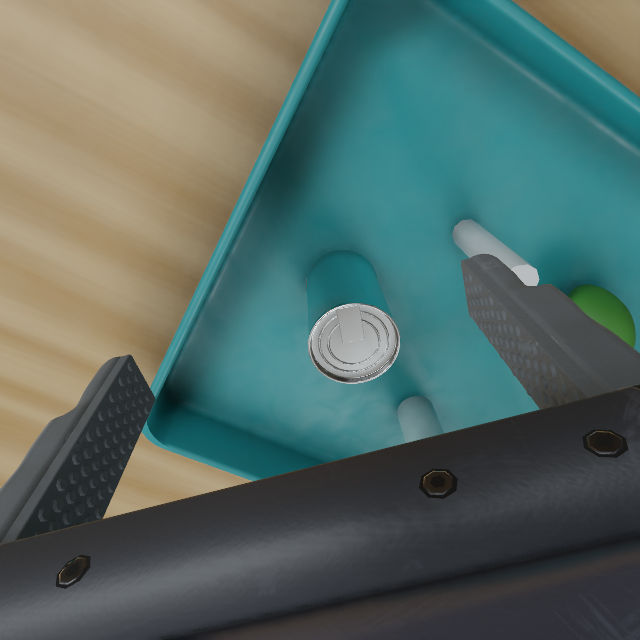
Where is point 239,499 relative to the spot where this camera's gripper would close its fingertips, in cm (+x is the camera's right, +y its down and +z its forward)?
(-0.4, 2.1, -8.9)

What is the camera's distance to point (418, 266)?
37.4 centimetres

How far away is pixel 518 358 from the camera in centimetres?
11.3

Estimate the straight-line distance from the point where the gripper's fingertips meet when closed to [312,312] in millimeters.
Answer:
148

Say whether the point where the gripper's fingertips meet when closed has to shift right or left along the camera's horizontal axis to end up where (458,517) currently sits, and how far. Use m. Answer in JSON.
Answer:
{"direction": "right", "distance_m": 0.023}

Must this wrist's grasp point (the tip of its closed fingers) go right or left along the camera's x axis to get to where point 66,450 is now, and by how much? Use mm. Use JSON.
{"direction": "left", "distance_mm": 55}

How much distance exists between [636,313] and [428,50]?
280 millimetres

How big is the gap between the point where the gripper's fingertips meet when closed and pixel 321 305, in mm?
140

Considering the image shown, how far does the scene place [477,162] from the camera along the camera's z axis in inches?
13.37

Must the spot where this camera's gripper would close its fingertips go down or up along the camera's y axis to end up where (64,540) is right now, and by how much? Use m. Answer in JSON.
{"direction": "down", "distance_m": 0.028}

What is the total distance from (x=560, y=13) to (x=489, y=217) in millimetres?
135

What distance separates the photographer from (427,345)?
40.8 centimetres

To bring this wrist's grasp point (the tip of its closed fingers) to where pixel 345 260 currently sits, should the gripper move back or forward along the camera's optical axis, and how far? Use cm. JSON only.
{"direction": "forward", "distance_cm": 18.9}

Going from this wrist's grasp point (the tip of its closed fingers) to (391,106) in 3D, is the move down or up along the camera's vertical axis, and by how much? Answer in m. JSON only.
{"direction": "up", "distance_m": 0.151}

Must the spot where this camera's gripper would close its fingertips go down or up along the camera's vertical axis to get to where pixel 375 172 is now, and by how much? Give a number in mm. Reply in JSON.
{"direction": "up", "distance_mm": 112}

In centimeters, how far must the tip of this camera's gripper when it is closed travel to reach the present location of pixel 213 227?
23.0

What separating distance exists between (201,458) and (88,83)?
0.29 m

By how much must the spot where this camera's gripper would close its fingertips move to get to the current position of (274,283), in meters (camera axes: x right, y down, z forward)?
(-0.030, -0.034, 0.220)

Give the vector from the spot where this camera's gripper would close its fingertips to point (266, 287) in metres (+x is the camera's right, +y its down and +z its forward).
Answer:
(-0.036, -0.031, 0.221)

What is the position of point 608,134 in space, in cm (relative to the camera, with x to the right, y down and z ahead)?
(20.6, -13.2, 33.4)
